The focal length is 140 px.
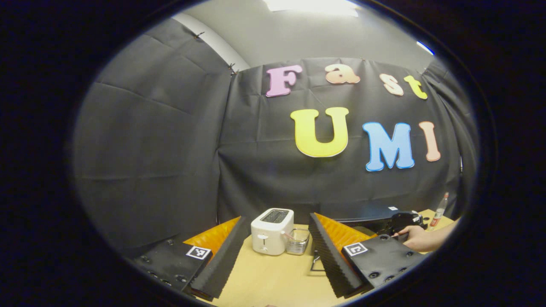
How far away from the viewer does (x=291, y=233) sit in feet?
1.506

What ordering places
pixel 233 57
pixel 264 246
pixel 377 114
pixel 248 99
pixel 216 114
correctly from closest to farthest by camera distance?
pixel 264 246 → pixel 377 114 → pixel 216 114 → pixel 248 99 → pixel 233 57

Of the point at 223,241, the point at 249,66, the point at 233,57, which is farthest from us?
the point at 249,66

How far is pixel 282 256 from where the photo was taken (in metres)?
0.389

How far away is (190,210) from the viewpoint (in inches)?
21.93

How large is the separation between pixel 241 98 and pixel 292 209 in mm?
995

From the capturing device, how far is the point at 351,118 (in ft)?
2.278

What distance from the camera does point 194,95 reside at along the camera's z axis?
69.6 centimetres

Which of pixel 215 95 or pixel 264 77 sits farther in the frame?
pixel 264 77

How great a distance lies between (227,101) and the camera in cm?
99.1

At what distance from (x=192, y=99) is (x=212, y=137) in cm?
31.7

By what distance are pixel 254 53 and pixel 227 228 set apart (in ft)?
10.645

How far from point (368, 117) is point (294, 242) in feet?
2.789

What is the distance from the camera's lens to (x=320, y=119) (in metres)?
0.758

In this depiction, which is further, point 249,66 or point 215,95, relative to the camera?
point 249,66

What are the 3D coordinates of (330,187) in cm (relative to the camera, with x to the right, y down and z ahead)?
(30.1, 19.1, 64.9)

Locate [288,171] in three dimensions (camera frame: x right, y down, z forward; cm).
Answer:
(8.6, 9.6, 73.0)

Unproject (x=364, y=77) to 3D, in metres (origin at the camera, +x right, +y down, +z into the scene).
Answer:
(0.725, -0.704, 0.723)

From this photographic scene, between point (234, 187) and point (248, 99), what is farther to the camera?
point (248, 99)

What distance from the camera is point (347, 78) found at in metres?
0.774

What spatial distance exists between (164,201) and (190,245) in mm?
598

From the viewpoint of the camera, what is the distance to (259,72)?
1057 mm

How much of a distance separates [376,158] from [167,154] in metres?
1.071
